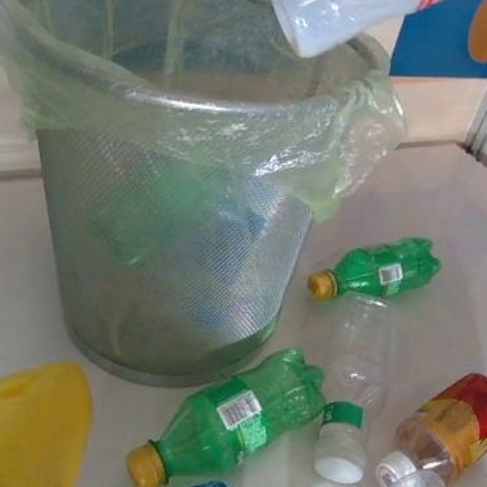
Question: After turning the printed photo 360 degrees, which side of the yellow cap located at column 146, row 469 is the green bottle located at column 236, row 416 on, right or left?
Answer: Right.

Question: Poking the yellow cap located at column 146, row 469 so it drifts away from the green bottle located at column 236, row 416: left or right side, as the camera sees it?
Answer: Right.

